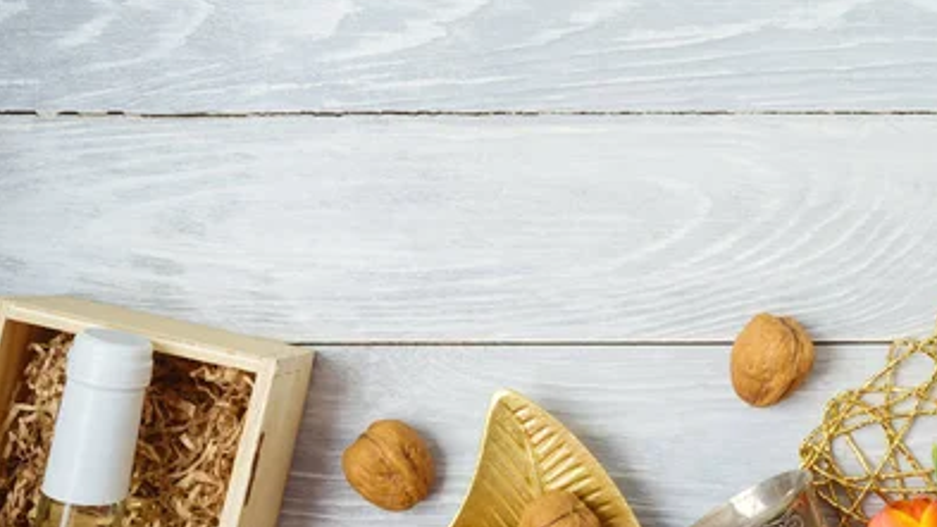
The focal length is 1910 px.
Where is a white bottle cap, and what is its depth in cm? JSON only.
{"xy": [98, 418], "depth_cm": 72.5}
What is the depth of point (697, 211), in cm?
86.3
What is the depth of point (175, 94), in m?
0.869
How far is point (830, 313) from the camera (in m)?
0.857
